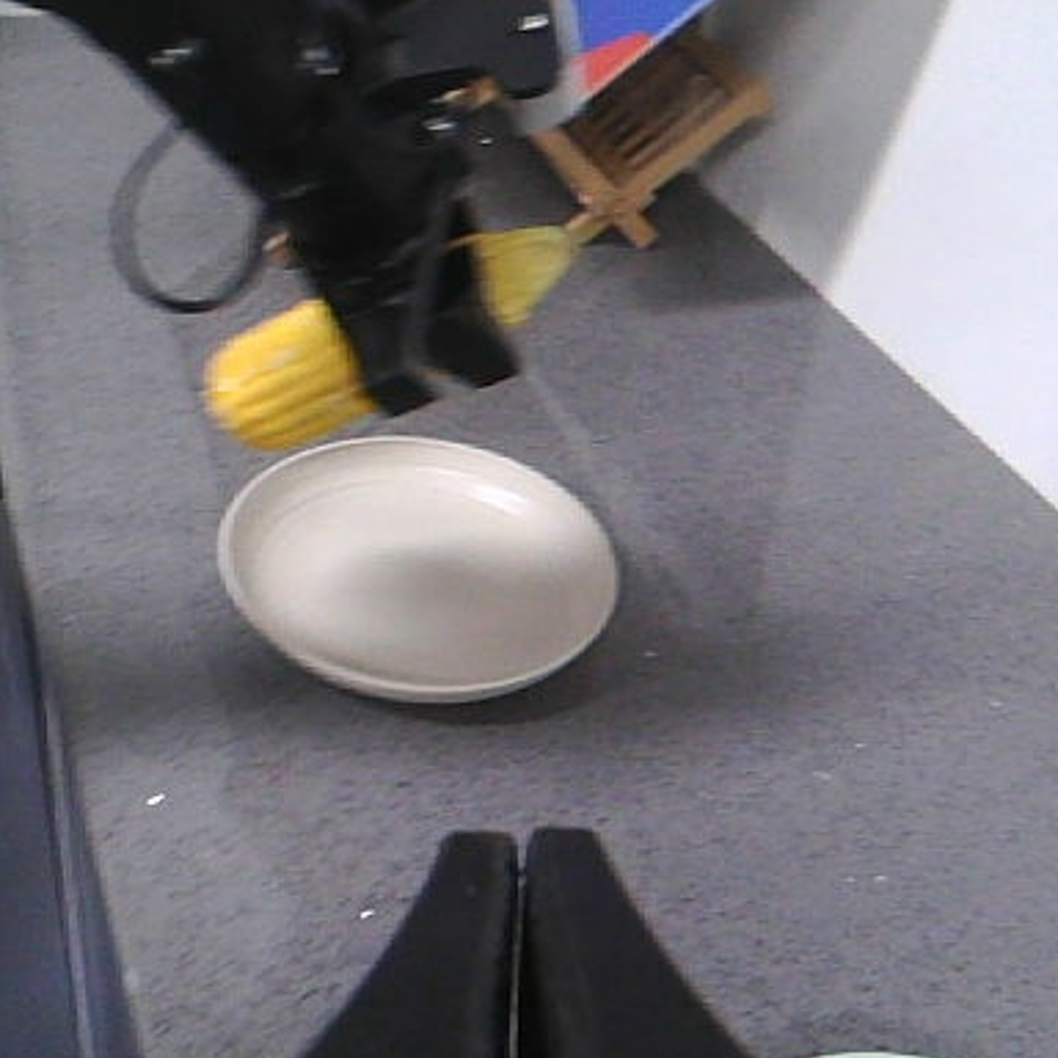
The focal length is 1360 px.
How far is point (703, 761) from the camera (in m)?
0.63
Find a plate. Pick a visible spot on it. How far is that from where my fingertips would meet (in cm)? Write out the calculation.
Where the fingertips would meet: at (526, 932), depth ≈ 12.0 cm
Plate: at (425, 571), depth ≈ 69.2 cm
Ahead = object depth - fingertip depth = 69.2 - 12.0 = 57.2 cm
Right of the fingertips ≈ -5.1 cm
Down from the fingertips ≈ -4.1 cm
Distance = √(ahead² + right² + down²) = √(57.2² + (-5.1)² + (-4.1)²) = 57.6 cm
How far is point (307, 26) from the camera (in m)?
0.37
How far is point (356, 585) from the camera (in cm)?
67.6
